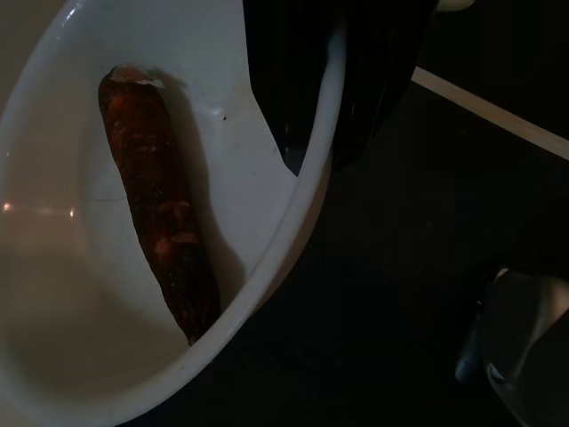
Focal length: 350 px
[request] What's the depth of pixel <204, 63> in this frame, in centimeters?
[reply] 14.1 centimeters.
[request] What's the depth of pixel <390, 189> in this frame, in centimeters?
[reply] 42.5 centimeters.
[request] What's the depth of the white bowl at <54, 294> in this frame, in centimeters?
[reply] 14.8 centimeters.
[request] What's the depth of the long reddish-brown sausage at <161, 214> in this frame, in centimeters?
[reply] 12.0 centimeters.
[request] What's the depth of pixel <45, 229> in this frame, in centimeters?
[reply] 16.4 centimeters.
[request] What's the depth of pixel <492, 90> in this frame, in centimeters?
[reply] 43.1 centimeters.
